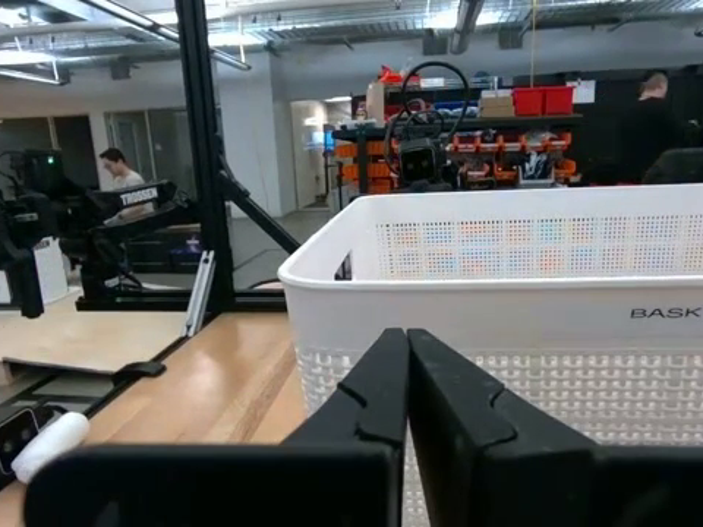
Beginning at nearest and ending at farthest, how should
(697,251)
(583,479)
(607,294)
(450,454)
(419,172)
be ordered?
(583,479), (450,454), (607,294), (697,251), (419,172)

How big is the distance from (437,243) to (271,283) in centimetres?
57.9

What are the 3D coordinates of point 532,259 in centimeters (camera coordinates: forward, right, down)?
(35.9, 13.8, -0.3)

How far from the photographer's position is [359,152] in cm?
254.1

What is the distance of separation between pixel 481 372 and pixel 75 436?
0.47 meters

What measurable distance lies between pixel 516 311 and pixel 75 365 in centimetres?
247.8

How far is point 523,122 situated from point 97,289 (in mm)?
1836

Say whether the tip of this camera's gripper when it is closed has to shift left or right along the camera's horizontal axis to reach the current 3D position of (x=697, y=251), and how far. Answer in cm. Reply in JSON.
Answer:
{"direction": "right", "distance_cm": 23.9}

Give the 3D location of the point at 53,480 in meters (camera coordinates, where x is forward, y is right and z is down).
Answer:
(0.036, -0.023, 0.016)

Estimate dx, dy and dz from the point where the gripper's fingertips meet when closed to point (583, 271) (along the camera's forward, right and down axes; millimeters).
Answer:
(245, 163, -13)

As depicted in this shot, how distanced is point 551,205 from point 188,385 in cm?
44.1

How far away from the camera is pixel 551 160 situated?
210.1cm

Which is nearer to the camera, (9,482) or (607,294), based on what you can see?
(607,294)

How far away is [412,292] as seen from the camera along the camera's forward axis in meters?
0.19

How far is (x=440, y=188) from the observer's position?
0.56 m

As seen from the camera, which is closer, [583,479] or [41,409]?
[583,479]

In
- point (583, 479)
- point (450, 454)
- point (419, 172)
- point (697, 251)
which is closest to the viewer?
point (583, 479)

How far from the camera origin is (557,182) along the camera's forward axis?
2.14 m

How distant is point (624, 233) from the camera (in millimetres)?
344

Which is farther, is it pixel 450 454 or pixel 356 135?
pixel 356 135

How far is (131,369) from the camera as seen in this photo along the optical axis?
0.59 meters

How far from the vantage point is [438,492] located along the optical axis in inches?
3.05

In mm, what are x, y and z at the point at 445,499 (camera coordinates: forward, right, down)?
(73, 15, 37)

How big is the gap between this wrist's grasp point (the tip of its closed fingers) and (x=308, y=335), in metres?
0.09

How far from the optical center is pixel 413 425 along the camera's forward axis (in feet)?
0.30

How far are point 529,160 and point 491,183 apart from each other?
0.652 ft

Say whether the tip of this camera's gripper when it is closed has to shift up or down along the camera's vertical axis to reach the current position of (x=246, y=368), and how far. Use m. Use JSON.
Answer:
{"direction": "down", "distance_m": 0.112}
